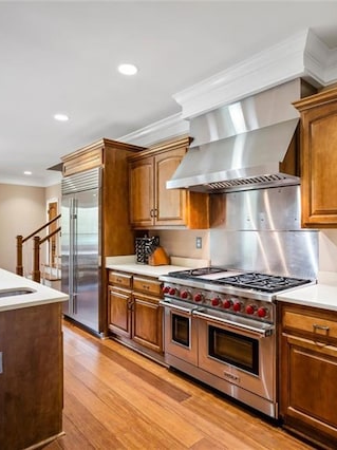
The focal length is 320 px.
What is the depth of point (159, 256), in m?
3.843
